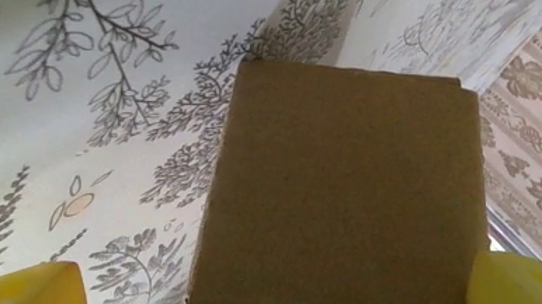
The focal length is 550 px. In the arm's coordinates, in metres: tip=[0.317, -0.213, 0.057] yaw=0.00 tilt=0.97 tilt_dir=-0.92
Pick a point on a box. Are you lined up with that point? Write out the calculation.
Box: at (343, 234)
Where the gripper would land if lowered straight down: (276, 284)
Gap right in the image ≈ 0.014 m
Gap up in the image ≈ 0.001 m
Image right, in the arm's axes = (cos(yaw), sin(yaw)) = (cos(0.00), sin(0.00)) = (1.000, 0.000)
Image up, in the arm's axes = (-sin(yaw), cos(yaw)) = (0.000, 1.000)
Move = gap right × image right + gap up × image up = 0.014 × (1.000, 0.000) + 0.001 × (0.000, 1.000) = (0.014, 0.001) m
Target = tip + move = (0.317, -0.213) + (0.014, 0.001) = (0.331, -0.212) m
Length of the move = √(0.014² + 0.001²) = 0.014 m
Lined up (within 0.02 m)? 0.014 < 0.02, so yes
